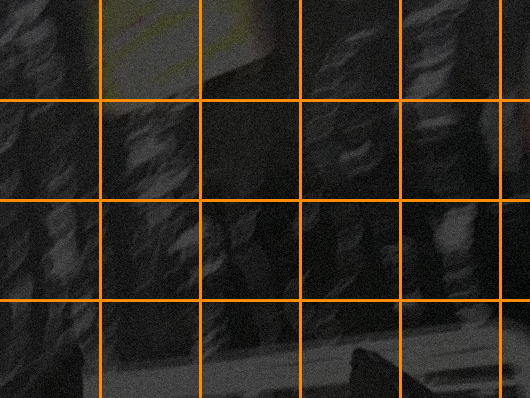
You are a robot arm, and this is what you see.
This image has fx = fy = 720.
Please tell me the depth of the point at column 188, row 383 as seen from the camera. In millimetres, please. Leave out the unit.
519
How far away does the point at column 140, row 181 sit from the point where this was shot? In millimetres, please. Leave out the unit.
569
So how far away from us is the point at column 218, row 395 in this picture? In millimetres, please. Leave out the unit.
506
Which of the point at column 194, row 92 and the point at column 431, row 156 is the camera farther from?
point at column 194, row 92
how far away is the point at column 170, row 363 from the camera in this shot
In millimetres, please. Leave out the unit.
529
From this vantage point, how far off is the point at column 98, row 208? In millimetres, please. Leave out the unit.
583
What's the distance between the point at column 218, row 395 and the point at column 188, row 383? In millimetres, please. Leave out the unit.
26
